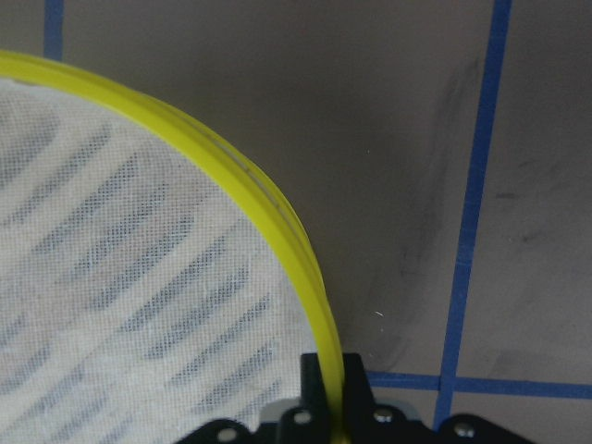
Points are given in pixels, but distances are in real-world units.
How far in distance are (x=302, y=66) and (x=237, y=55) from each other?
0.035m

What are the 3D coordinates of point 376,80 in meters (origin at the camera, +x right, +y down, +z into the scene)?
(0.041, -0.076, 0.236)

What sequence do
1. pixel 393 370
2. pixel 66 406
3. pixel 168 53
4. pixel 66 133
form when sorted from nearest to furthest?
pixel 66 133, pixel 66 406, pixel 168 53, pixel 393 370

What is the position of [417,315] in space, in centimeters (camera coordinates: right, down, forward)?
(7.0, 5.8, 25.8)

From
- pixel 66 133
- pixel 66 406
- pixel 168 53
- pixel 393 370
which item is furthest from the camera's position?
pixel 393 370

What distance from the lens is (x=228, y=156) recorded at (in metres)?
0.093

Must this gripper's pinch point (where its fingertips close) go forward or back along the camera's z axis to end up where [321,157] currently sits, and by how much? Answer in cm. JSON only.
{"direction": "forward", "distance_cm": 8.2}

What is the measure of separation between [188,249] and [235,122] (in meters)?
0.108

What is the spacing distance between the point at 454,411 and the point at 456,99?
0.190 meters

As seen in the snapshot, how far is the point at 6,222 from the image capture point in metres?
0.146

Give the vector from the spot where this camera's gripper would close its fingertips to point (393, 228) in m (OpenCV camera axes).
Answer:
(0.043, -0.055, 0.089)

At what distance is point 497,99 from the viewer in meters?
0.239

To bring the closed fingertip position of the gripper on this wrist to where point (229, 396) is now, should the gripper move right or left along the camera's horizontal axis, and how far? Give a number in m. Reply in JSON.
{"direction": "left", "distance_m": 0.037}

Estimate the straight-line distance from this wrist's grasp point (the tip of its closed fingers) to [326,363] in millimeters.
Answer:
28

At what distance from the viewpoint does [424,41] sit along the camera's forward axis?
0.233 metres

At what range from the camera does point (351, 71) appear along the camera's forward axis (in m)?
0.235

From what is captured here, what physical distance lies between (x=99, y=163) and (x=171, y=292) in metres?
0.051

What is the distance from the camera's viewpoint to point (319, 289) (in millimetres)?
99

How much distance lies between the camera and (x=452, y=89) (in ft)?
0.780

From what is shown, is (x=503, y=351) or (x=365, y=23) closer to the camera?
(x=365, y=23)

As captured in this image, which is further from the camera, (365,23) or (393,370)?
(393,370)

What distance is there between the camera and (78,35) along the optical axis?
0.228m

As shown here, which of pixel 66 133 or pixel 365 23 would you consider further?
pixel 365 23

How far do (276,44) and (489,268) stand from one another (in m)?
0.178

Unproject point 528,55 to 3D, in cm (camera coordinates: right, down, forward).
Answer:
(12.6, -9.1, 23.6)

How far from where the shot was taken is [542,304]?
25.9 centimetres

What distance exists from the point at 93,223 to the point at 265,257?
61mm
